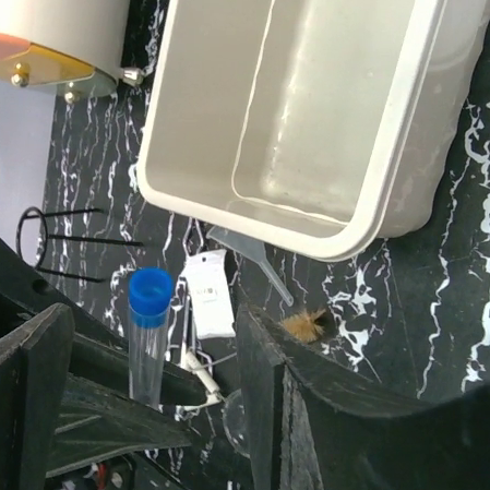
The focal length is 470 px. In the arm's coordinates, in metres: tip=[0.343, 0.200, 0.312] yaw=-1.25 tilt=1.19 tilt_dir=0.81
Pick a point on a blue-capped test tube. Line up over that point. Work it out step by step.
Blue-capped test tube: at (151, 281)
Where the gripper would land: (151, 314)
Offset right in the picture ~ 0.008 m
Offset up in the picture ~ 0.010 m
Picture right, in the arm's axes = (cos(yaw), sin(yaw)) = (cos(-1.25), sin(-1.25)) = (0.315, -0.949)
Picture up, in the arm's axes = (-sin(yaw), cos(yaw)) = (0.949, 0.315)
Move = offset right * picture right + offset up * picture up = 0.008 * (0.315, -0.949) + 0.010 * (0.949, 0.315) = (0.012, -0.004) m
New position = tip + move = (0.343, 0.200) + (0.012, -0.004) = (0.355, 0.196) m
Distance to move = sqrt(0.012**2 + (-0.004)**2) = 0.013 m
Lined up already (within 0.02 m)? 0.013 < 0.02, so yes
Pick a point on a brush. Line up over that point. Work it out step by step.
Brush: at (306, 324)
Where the gripper would land: (151, 314)
Offset right in the picture ~ -0.125 m (measured in the arm's xy plane; from this camera angle, the point appears right of the landing spot)
Offset up in the picture ~ -0.018 m
Picture right, in the arm's axes = (cos(yaw), sin(yaw)) = (cos(-1.25), sin(-1.25)) = (0.315, -0.949)
Picture up, in the arm's axes = (-sin(yaw), cos(yaw)) = (0.949, 0.315)
Move = offset right * picture right + offset up * picture up = -0.125 * (0.315, -0.949) + (-0.018) * (0.949, 0.315) = (-0.056, 0.113) m
New position = tip + move = (0.343, 0.200) + (-0.056, 0.113) = (0.287, 0.313) m
Distance to move = sqrt((-0.056)**2 + 0.113**2) = 0.126 m
Lined up already (within 0.02 m)? 0.126 >= 0.02, so no
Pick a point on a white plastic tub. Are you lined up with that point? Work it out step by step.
White plastic tub: at (312, 81)
Where the gripper would land: (151, 314)
Offset right in the picture ~ -0.115 m (measured in the arm's xy plane; from this camera angle, the point appears right of the landing spot)
Offset up in the picture ~ 0.209 m
Picture right, in the arm's axes = (cos(yaw), sin(yaw)) = (cos(-1.25), sin(-1.25)) = (0.315, -0.949)
Picture up, in the arm's axes = (-sin(yaw), cos(yaw)) = (0.949, 0.315)
Move = offset right * picture right + offset up * picture up = -0.115 * (0.315, -0.949) + 0.209 * (0.949, 0.315) = (0.162, 0.175) m
New position = tip + move = (0.343, 0.200) + (0.162, 0.175) = (0.505, 0.375) m
Distance to move = sqrt(0.162**2 + 0.175**2) = 0.238 m
Lined up (within 0.02 m)? 0.238 >= 0.02, so no
